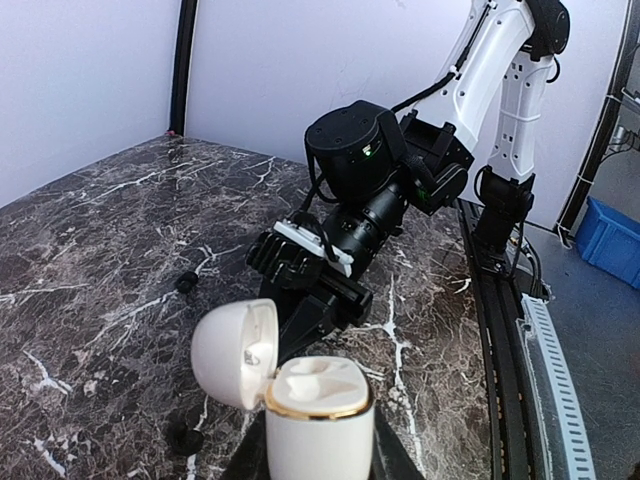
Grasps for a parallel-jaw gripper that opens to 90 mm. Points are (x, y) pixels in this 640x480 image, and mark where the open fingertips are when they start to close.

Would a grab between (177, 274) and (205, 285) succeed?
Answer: Yes

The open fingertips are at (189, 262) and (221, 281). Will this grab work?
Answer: No

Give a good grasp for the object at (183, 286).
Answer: [[172, 277], [201, 291]]

